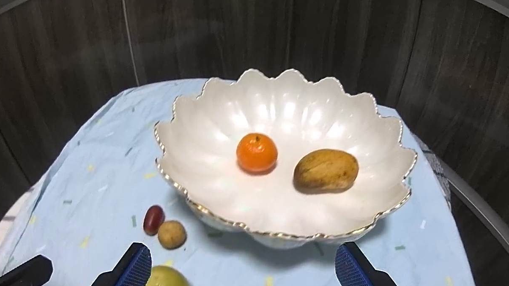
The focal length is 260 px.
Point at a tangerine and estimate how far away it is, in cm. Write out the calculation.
Position in the image: (256, 151)
Edge pixels: (236, 153), (277, 153)
Size in the image = 277 − 236 = 41 px
Physical size ≈ 4.6 cm
Depth = focal length × physical size ÷ size in the image = 260 × 4.6 ÷ 41 = 29.2 cm
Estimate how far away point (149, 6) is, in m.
0.455
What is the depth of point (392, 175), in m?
0.242
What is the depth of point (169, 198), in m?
0.282
